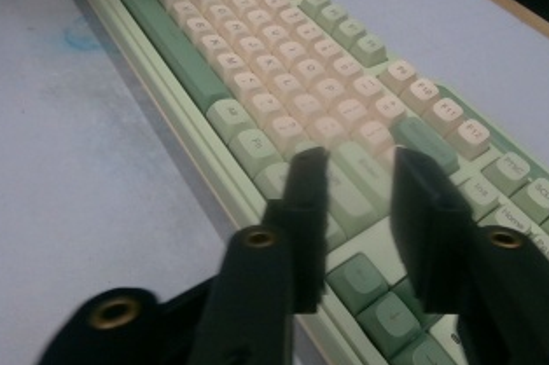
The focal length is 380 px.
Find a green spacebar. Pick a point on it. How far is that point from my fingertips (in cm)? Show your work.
Where the fingertips would meet: pixel (359, 191), depth ≈ 11.2 cm
Green spacebar: pixel (205, 88), depth ≈ 19.2 cm
Ahead = object depth - fingertip depth = 19.2 - 11.2 = 8.0 cm
Right of the fingertips ≈ -7.2 cm
Down from the fingertips ≈ -4.8 cm
Distance = √(ahead² + right² + down²) = √(8.0² + (-7.2)² + (-4.8)²) = 11.8 cm
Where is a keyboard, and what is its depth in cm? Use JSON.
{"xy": [271, 77], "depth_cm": 21.0}
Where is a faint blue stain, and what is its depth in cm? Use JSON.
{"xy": [81, 41], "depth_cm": 23.7}
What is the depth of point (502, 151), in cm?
20.8
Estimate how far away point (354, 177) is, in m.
0.18
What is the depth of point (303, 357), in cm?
14.8
